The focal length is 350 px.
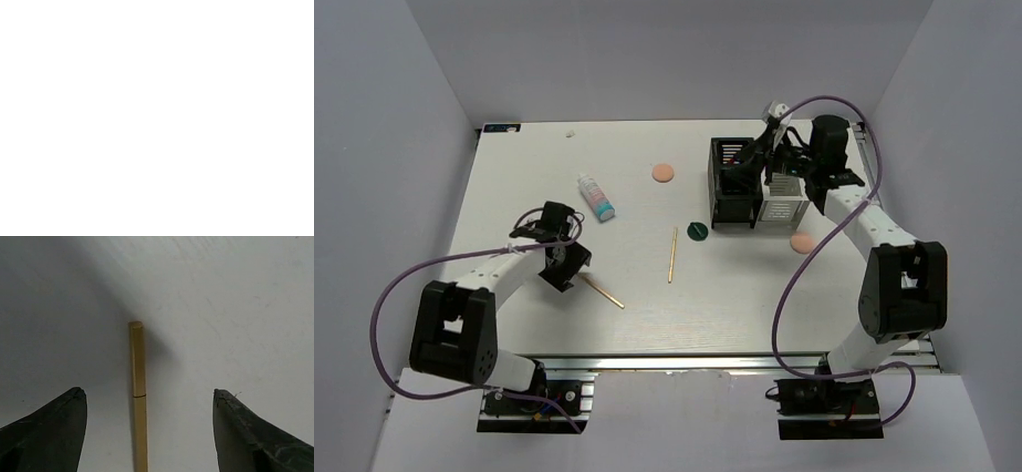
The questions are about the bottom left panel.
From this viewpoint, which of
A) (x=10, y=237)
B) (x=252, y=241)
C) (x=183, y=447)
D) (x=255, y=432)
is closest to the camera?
(x=255, y=432)

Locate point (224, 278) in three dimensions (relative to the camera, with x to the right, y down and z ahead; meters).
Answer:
(0.032, -0.035, 0.165)

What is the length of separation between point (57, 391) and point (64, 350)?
0.02m

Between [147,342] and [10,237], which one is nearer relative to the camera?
[10,237]

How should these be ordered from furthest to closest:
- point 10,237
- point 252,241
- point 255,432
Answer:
point 252,241 → point 10,237 → point 255,432

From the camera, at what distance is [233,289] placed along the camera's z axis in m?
0.17

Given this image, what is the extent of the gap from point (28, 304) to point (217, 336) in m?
0.09

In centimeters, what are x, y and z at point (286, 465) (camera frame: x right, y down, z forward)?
(2.5, 2.2, 6.8)

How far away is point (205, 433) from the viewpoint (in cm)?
22.0

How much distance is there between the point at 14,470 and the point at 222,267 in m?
0.12

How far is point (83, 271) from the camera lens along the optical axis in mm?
146

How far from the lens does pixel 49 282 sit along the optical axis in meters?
0.14

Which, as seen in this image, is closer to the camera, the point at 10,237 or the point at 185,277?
the point at 10,237

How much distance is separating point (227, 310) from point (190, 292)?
2.3 centimetres

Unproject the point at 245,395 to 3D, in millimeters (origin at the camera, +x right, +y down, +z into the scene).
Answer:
(53, 25, 211)

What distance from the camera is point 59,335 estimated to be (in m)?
0.16

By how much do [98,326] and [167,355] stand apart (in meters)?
0.04

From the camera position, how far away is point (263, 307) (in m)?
0.18

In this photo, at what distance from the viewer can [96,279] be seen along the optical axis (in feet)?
0.49

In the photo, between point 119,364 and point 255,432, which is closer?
point 255,432

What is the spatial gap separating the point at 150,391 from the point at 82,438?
0.06 metres

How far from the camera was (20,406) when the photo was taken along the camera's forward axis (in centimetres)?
17.3

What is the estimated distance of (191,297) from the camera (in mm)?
166
